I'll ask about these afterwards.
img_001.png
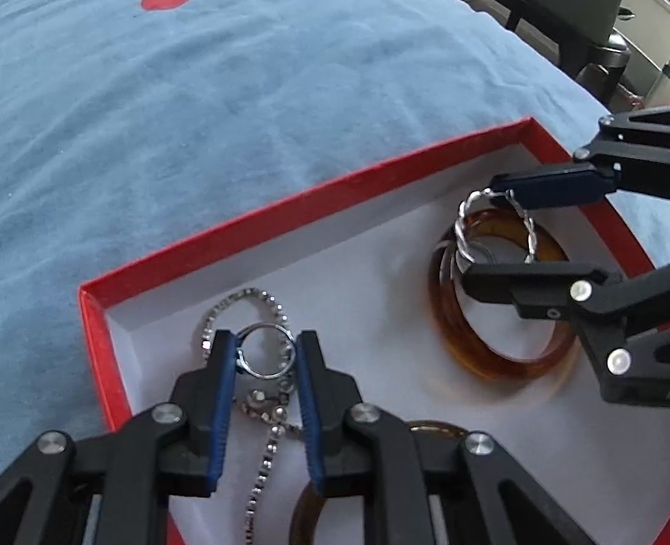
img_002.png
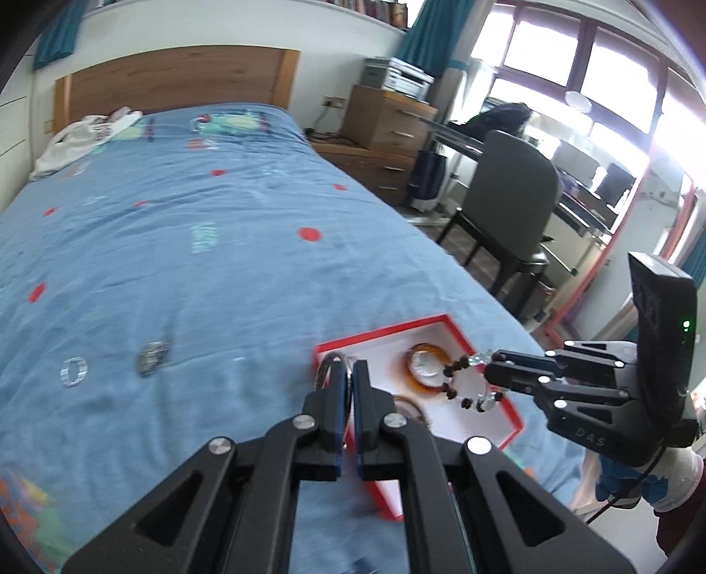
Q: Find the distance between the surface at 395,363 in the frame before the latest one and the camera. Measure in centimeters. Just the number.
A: 13.0
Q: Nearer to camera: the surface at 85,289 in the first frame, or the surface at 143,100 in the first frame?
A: surface at 85,289 in the first frame
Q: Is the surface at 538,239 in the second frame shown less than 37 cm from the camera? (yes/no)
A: No
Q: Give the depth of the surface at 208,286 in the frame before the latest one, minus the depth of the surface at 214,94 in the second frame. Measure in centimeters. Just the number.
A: -95.5
